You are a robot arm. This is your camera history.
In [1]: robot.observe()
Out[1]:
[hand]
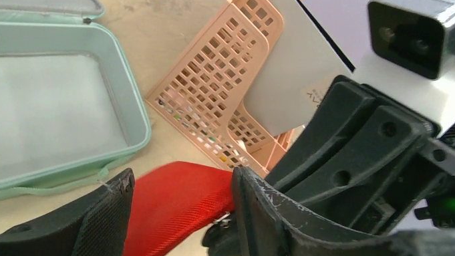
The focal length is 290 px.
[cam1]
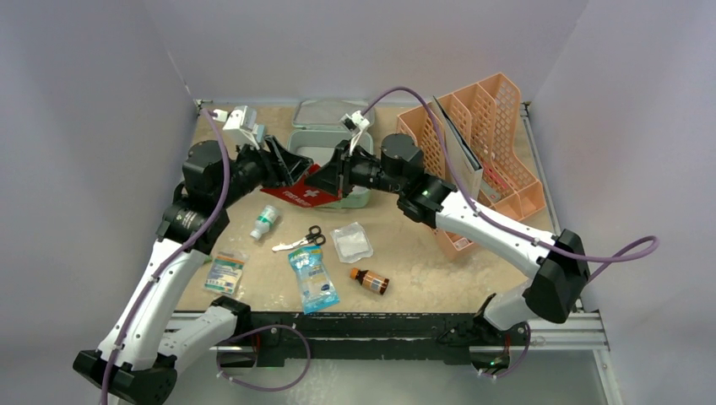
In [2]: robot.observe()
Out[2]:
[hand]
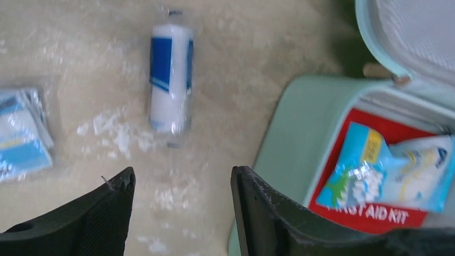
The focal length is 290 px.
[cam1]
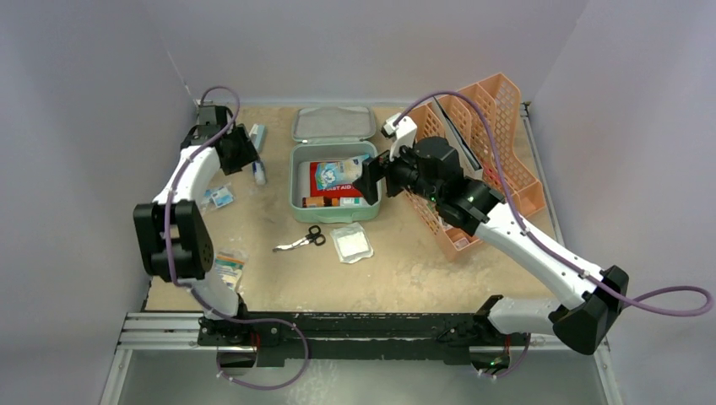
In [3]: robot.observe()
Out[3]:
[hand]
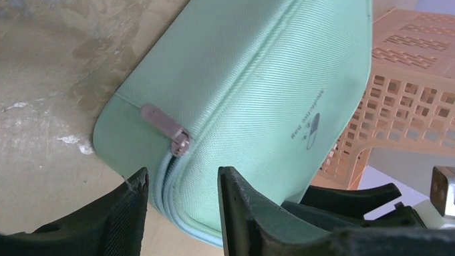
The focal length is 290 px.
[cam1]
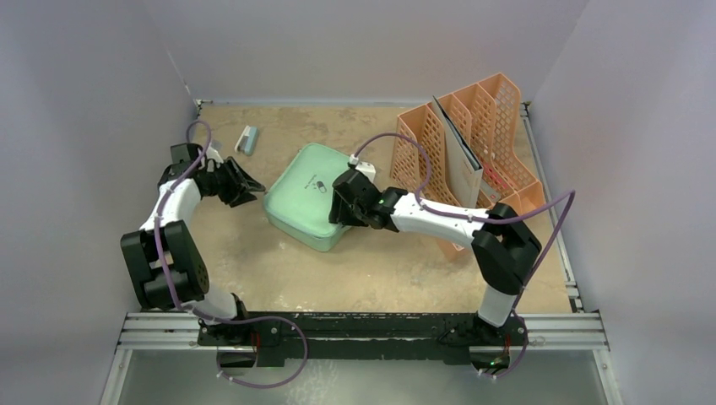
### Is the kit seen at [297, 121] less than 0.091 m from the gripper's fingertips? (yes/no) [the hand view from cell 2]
No

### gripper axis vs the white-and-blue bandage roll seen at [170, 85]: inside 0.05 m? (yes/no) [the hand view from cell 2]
Yes

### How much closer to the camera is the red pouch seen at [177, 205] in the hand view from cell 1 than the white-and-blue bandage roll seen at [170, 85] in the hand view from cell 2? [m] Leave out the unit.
0.063

